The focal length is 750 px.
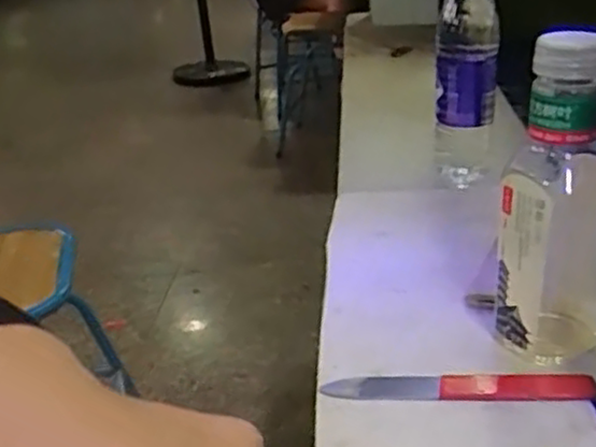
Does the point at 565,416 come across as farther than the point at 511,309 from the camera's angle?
No

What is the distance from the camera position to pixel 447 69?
75.9 cm

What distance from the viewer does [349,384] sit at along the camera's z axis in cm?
47.3

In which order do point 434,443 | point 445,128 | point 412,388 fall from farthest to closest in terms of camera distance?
point 445,128 > point 412,388 > point 434,443

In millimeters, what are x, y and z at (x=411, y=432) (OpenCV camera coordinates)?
(66, 122, 430)

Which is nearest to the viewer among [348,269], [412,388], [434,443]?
[434,443]

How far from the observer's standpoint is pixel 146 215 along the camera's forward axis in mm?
2220

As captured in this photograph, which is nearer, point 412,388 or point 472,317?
point 412,388

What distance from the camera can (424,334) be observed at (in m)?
0.521

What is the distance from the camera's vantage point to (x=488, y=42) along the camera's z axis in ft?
2.395

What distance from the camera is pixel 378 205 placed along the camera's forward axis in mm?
738

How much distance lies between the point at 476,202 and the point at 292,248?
150.9cm

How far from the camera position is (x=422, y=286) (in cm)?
58.0

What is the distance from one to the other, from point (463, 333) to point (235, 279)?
4.957 ft

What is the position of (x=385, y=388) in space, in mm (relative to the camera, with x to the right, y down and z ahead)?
(56, 105, 469)

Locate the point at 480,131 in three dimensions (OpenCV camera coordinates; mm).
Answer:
(190, -96, 773)

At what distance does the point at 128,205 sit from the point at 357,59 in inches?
45.77

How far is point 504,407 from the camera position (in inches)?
17.30

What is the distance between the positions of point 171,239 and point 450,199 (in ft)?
4.847

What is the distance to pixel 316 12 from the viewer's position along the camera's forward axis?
2678mm

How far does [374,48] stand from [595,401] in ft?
3.421

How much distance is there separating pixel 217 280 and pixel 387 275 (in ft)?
4.754

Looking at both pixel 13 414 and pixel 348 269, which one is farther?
pixel 348 269
